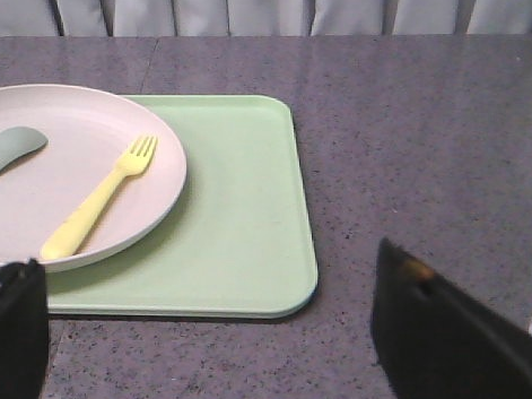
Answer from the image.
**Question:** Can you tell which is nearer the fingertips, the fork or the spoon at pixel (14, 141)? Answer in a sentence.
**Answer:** Closer one's the fork.

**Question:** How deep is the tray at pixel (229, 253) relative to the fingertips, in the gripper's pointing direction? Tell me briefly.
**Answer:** Something like 9.5 in.

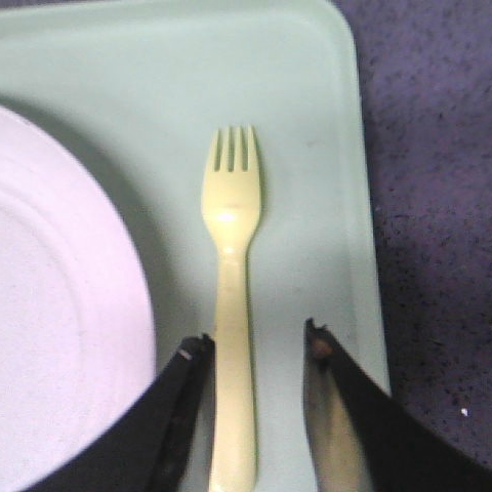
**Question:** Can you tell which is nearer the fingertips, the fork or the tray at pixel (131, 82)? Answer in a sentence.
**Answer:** Closer one's the fork.

